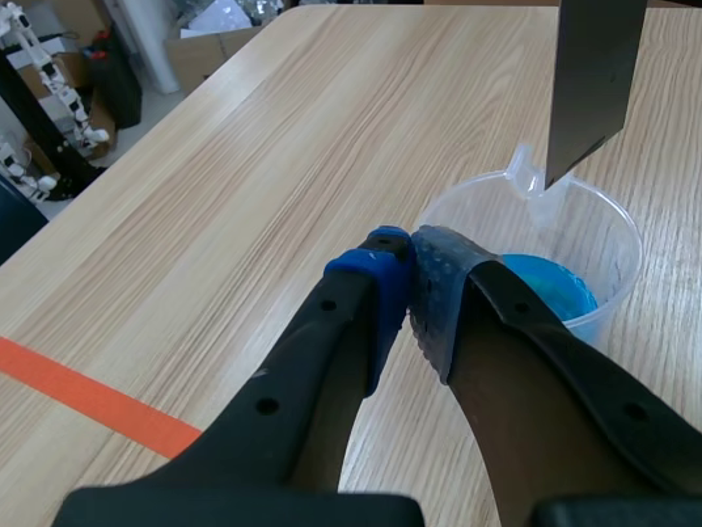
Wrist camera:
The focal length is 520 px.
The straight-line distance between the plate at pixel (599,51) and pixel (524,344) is 10 centimeters.
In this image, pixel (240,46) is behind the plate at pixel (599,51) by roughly 191 centimeters.
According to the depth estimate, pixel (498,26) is 54 centimeters from the camera.
